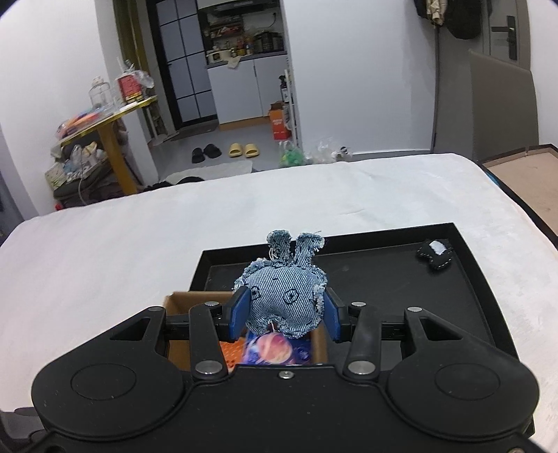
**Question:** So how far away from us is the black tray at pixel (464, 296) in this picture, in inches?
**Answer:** Approx. 10.9 inches.

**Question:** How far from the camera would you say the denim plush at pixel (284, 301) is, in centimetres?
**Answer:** Approx. 12.1 centimetres.

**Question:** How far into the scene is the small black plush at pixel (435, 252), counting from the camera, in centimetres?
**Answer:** Approx. 32.2 centimetres.

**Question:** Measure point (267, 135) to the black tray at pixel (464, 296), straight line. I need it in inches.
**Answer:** Approx. 83.5 inches.

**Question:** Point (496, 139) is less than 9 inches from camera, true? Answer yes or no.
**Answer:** No.

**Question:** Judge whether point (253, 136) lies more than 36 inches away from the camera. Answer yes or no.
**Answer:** Yes.

